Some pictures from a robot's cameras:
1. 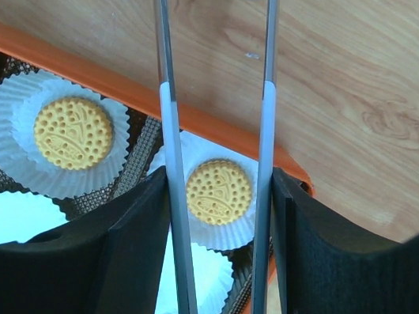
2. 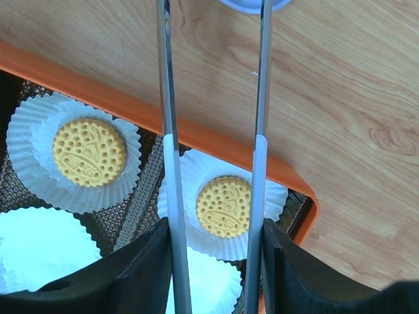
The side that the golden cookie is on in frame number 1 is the left.
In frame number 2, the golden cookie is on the left.
